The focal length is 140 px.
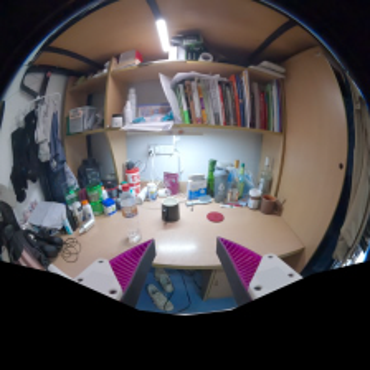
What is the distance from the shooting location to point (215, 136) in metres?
1.05

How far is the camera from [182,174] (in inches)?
45.89

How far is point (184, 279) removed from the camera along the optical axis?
1.14m

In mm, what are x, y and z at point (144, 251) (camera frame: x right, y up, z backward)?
(-37, -61, -116)

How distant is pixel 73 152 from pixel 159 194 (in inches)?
29.77

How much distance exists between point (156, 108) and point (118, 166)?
1.503 ft

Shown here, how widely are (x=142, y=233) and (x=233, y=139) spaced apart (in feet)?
3.02

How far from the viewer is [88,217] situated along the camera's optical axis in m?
0.65

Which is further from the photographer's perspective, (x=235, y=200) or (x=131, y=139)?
(x=131, y=139)

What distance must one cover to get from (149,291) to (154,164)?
41.86 inches

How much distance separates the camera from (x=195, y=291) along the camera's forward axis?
3.347 feet

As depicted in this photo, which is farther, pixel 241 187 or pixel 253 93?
pixel 241 187

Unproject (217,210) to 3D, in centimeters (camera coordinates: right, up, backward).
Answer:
(18.4, -15.5, -82.7)

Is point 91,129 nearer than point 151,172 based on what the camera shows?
Yes

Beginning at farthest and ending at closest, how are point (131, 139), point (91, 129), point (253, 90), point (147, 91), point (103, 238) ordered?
point (131, 139) > point (147, 91) > point (91, 129) > point (253, 90) > point (103, 238)

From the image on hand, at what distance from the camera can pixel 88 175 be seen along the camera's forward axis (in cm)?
81.1

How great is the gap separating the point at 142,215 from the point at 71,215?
1.333 feet

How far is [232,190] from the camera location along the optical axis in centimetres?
86.9

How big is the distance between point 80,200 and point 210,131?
1033mm

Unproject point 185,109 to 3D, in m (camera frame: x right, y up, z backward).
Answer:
(0.000, 0.392, -0.691)

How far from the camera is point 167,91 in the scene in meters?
0.64

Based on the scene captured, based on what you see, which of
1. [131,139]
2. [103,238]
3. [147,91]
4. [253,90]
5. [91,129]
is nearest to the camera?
[103,238]

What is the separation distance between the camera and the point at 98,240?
529 millimetres
